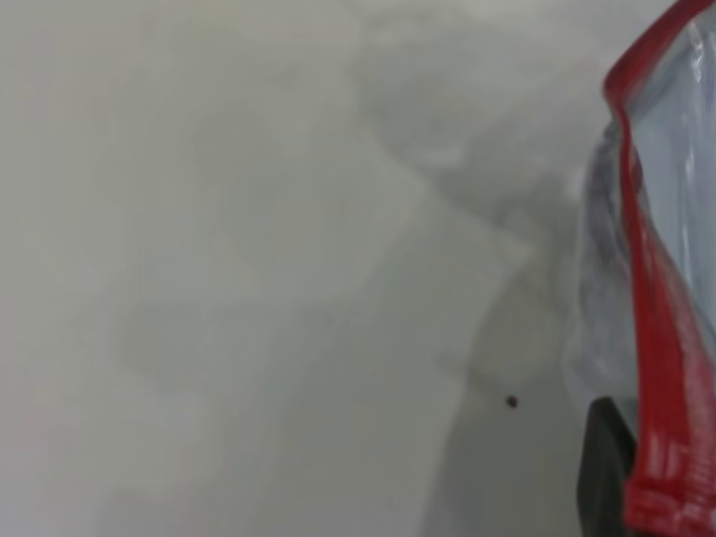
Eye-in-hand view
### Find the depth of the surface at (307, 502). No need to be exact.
~245 mm.

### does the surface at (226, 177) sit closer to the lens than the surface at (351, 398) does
No.

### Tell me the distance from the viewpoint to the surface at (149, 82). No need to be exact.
~369 mm.

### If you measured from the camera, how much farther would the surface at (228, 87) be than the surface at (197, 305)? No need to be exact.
~80 mm.

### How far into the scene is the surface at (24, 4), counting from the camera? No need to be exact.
~396 mm.

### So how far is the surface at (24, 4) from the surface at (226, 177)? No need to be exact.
~160 mm.

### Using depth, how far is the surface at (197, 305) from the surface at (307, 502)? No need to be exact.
~90 mm.

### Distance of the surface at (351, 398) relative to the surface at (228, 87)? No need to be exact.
~179 mm.

